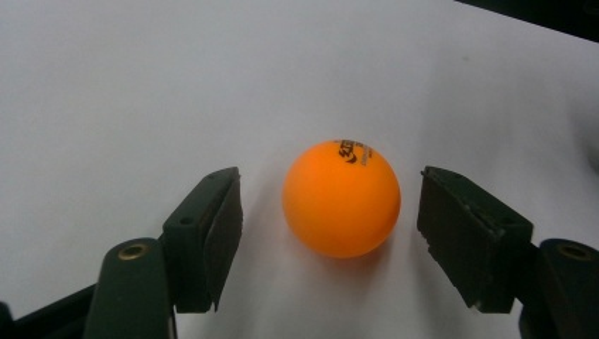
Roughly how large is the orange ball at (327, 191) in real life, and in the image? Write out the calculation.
True span ≈ 3.7 cm
Edge pixels: (288, 172), (393, 224)
Span in the image = √((393 − 288)² + (224 − 172)²) = 117 px
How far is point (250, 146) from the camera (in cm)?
14.3
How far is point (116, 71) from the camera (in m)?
0.162
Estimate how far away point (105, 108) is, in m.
0.146
